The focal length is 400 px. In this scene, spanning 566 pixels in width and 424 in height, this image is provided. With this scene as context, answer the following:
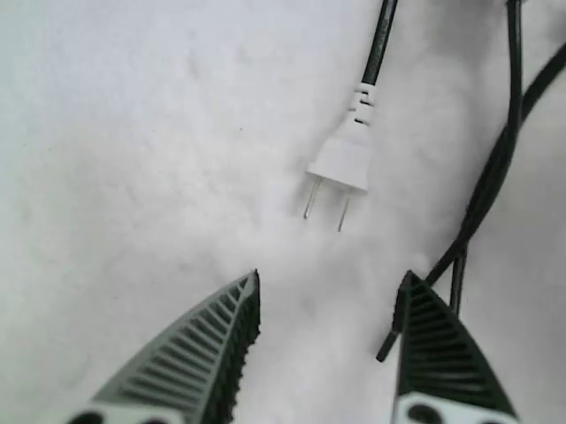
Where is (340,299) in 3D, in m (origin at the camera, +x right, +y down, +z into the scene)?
(0.023, 0.032, 0.138)

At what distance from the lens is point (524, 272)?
12.7 cm

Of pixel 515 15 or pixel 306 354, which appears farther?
pixel 306 354

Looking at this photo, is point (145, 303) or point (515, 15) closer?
point (515, 15)

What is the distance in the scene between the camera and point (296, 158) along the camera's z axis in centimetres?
13.9

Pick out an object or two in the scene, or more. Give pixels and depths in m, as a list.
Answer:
- loose white two-prong plug [340,162]: 0.131 m

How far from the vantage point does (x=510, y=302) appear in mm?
128

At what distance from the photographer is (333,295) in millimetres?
138

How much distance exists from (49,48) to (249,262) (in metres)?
0.112

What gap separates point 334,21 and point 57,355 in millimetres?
163

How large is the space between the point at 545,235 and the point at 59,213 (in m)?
0.171

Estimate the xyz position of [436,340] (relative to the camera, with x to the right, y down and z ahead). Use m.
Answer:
(0.039, 0.032, 0.097)

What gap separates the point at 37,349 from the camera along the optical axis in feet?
0.532

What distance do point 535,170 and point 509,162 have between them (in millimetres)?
10

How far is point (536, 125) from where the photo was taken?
0.124 m

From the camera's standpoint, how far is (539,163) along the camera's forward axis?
125 millimetres

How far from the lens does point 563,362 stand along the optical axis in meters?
0.127
